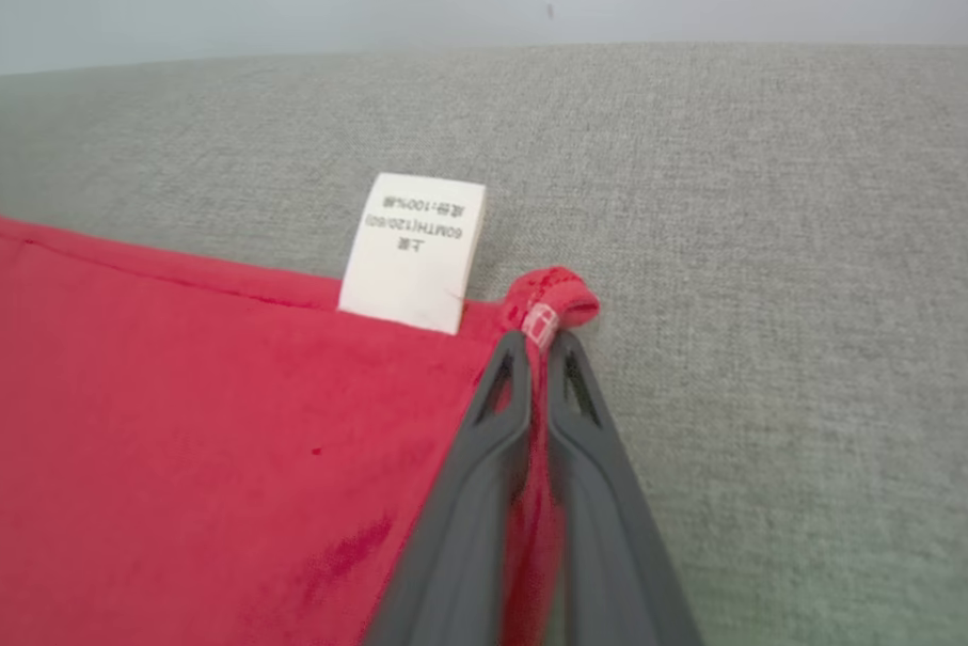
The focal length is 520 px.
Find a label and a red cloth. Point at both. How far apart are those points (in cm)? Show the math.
Label: pixel (405, 280), depth ≈ 11.3 cm
Red cloth: pixel (158, 435), depth ≈ 10.2 cm
Difference across the image ≈ 5.6 cm
Depth difference = 11.3 − 10.2 = 1.1 cm
Distance = √(difference across the image² + depth difference²) = √(5.6² + 1.1²) = 5.7 cm
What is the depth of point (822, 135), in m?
0.146
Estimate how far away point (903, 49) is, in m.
0.178
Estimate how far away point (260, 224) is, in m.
0.147
